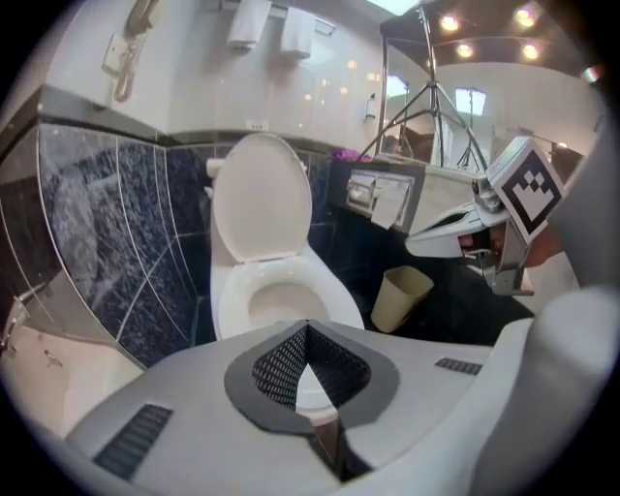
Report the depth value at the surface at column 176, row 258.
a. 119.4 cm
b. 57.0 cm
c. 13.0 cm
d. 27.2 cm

b.

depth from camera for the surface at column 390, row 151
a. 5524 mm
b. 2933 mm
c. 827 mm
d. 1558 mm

c.

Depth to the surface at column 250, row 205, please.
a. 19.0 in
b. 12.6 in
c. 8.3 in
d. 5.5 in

a.

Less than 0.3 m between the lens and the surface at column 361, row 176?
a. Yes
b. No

b.

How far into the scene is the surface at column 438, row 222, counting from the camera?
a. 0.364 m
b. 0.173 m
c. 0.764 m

b.

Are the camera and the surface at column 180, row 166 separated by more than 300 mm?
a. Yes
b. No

a.

